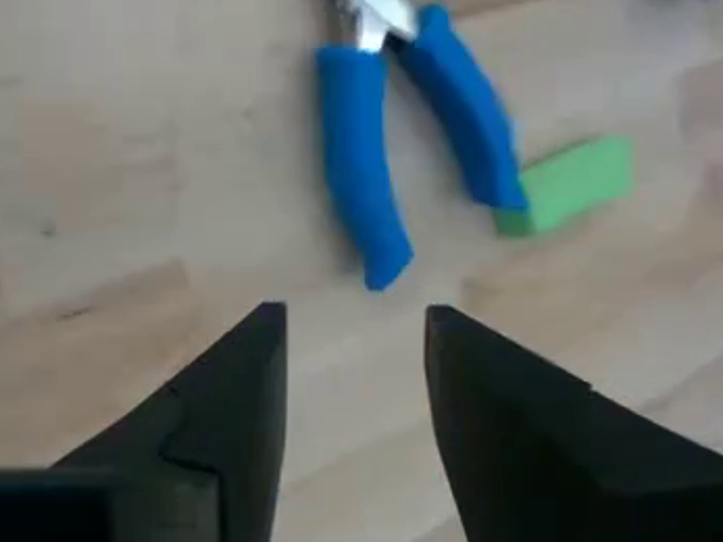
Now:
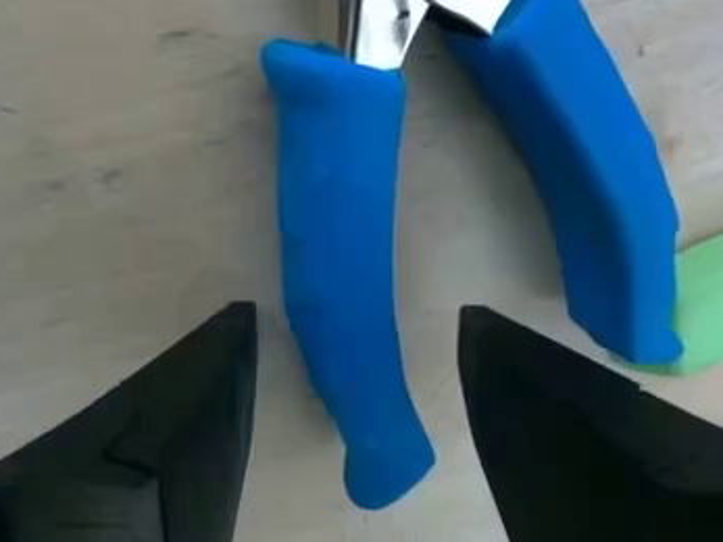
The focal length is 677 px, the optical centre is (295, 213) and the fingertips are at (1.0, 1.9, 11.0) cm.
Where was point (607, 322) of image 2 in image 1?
[485, 187]
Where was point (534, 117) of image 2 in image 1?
[436, 83]
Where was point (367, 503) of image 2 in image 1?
[377, 285]
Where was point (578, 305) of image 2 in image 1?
[471, 182]
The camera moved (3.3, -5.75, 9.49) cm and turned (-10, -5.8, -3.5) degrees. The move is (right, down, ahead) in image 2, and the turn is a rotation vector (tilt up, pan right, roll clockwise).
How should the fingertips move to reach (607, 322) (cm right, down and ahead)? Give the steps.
Match in image 1: (485, 187)
Lens distortion: small
Without the rotation = (485, 187) rotated by (10, 5.8, 3.5) degrees = (572, 78)
Parallax in y = 78 − 322 = -244 px
Pixels from centre = 78 − 213 = -135 px
Depth = (focal length × move down − pixels from centre × move ahead) / parallax = (677 × (-5.75) − (-135) × 9.49) / (-244) = (-3892.75 − (-1281.15)) / (-244) = -2611.6 / (-244) = 10.7 cm
Right of the camera = (x − centre x) × depth / focal length = (607 − 295) × 10.7 / 677 = 4.9 cm
Down from the camera = (y − centre y) × depth / focal length = (322 − 213) × 10.7 / 677 = 1.7 cm
From the fingertips = (right, down, depth) − fingertips = (4.9, 1.7, 10.7) − (1.0, 1.9, 11.0) = (3.9, -0.2, -0.3) cm
Between the fingers? maybe
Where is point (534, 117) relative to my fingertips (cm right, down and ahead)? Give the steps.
Match in image 1: (436, 83)
Lens distortion: small
Without the rotation = (436, 83) rotated by (10, 5.8, 3.5) degrees = (531, -39)
Parallax in y = -39 − 117 = -156 px
Pixels from centre = -39 − 213 = -252 px
Depth = (focal length × move down − pixels from centre × move ahead) / parallax = (677 × (-5.75) − (-252) × 9.49) / (-156) = (-3892.75 − (-2391.48)) / (-156) = -1501.27 / (-156) = 9.6 cm
Right of the camera = (x − centre x) × depth / focal length = (534 − 295) × 9.6 / 677 = 3.4 cm
Down from the camera = (y − centre y) × depth / focal length = (117 − 213) × 9.6 / 677 = -1.4 cm
From the fingertips = (right, down, depth) − fingertips = (3.4, -1.4, 9.6) − (1.0, 1.9, 11.0) = (2.4, -3.3, -1.4) cm
Between the fingers? no
